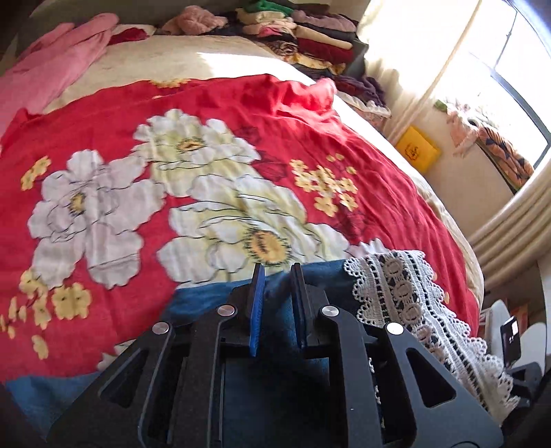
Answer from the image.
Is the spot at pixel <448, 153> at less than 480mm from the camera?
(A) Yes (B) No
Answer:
B
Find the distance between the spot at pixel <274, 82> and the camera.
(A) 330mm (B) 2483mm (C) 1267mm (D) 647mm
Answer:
A
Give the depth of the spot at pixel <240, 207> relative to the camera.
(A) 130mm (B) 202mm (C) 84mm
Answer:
B
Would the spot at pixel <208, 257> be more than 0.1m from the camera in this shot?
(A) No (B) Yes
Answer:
B
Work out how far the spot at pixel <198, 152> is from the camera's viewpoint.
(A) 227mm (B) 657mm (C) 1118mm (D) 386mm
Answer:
A
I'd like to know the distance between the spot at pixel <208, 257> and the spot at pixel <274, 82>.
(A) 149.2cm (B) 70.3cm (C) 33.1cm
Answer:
C
